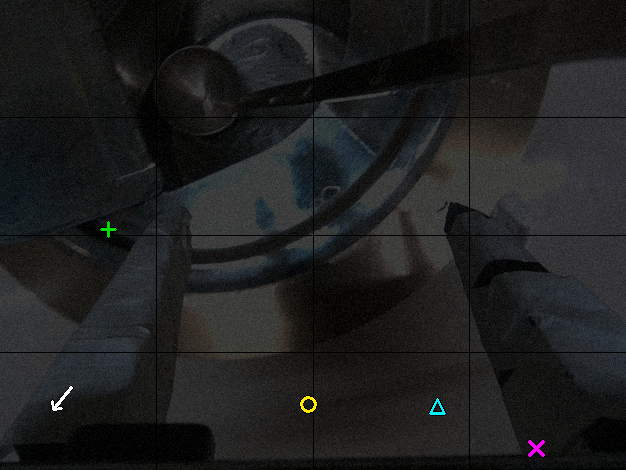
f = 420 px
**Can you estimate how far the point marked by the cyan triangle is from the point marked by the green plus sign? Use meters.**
0.171 m

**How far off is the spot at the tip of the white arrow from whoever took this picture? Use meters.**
0.062 m

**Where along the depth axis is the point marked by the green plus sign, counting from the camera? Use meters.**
0.198 m

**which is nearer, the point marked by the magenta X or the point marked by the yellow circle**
the point marked by the magenta X

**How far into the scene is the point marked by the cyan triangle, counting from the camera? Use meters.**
0.182 m

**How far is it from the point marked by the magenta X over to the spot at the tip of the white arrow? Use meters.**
0.083 m

